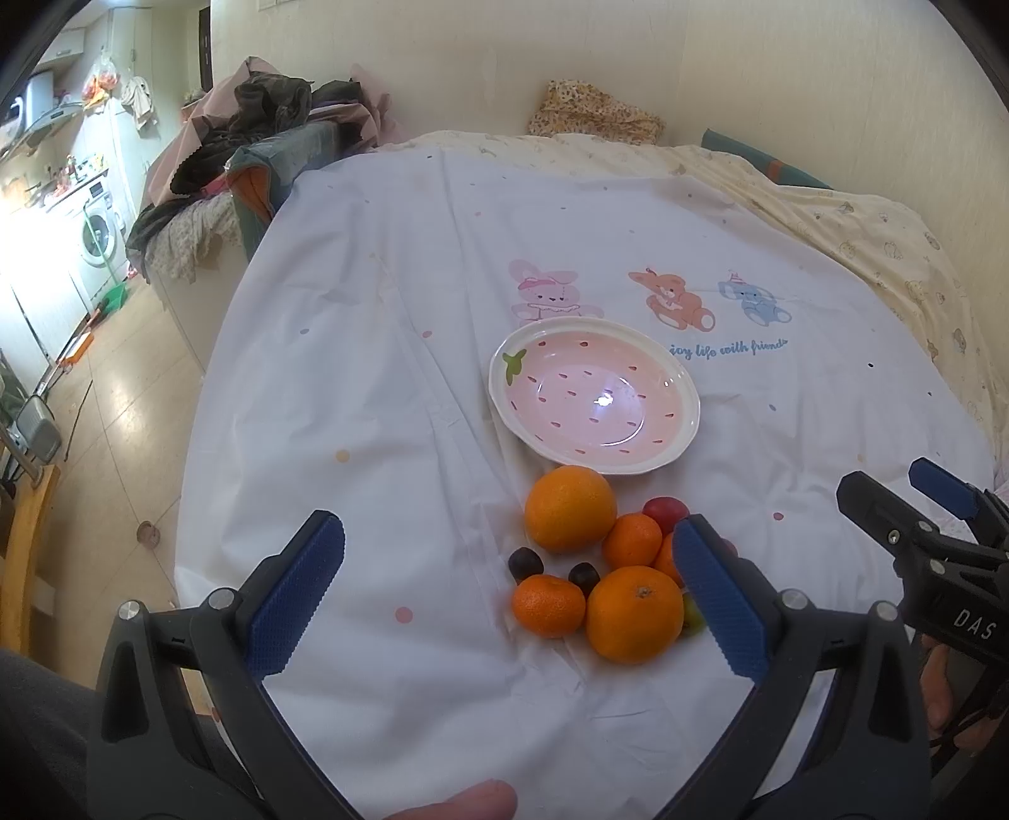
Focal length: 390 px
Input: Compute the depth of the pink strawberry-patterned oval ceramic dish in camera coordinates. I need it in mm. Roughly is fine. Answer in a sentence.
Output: From the viewpoint of this photo, the pink strawberry-patterned oval ceramic dish is 373 millimeters away.
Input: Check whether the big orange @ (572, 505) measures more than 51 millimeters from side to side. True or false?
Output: True.
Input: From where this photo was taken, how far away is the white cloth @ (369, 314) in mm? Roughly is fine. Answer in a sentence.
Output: The white cloth @ (369, 314) sits 397 millimeters from the camera.
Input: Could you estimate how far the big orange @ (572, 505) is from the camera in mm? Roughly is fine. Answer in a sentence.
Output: Relative to the camera, the big orange @ (572, 505) sits at a depth of 240 millimeters.
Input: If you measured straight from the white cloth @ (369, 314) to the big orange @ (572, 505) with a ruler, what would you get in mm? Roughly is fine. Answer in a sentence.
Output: Between the white cloth @ (369, 314) and the big orange @ (572, 505), the distance is 296 millimeters.
